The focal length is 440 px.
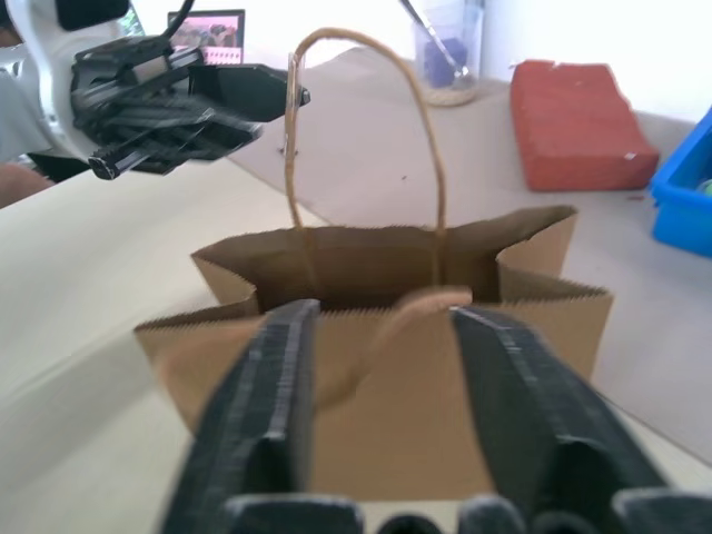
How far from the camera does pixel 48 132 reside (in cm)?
22.3

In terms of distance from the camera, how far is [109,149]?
0.202 m

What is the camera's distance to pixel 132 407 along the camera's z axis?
1.081 feet

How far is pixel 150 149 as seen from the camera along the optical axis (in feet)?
0.677

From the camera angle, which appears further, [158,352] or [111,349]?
[111,349]

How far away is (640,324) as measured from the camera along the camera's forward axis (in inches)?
12.59

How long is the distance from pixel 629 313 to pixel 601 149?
0.587 ft

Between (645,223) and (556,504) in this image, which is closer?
(556,504)

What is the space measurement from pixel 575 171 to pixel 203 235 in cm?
39.1

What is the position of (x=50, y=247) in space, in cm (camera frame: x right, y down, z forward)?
(-35.4, -2.4, 51.0)

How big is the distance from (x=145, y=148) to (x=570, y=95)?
1.587ft

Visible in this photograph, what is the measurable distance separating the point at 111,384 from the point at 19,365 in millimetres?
100

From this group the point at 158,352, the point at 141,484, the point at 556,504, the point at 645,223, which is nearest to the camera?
the point at 556,504

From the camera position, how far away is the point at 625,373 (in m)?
0.295

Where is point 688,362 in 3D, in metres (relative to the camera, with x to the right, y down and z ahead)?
(0.227, 0.064, 0.295)

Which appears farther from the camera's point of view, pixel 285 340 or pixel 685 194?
pixel 685 194

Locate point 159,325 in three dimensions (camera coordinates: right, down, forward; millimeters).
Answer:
(-77, 23, 176)

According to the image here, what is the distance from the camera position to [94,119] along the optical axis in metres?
0.210

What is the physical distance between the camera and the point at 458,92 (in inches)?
24.17

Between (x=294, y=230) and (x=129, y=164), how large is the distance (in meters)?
0.083

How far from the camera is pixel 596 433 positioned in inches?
2.37

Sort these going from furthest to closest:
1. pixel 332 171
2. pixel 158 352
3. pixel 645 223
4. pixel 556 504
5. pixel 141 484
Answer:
pixel 332 171 > pixel 645 223 > pixel 141 484 > pixel 158 352 > pixel 556 504

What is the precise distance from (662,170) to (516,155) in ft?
0.585
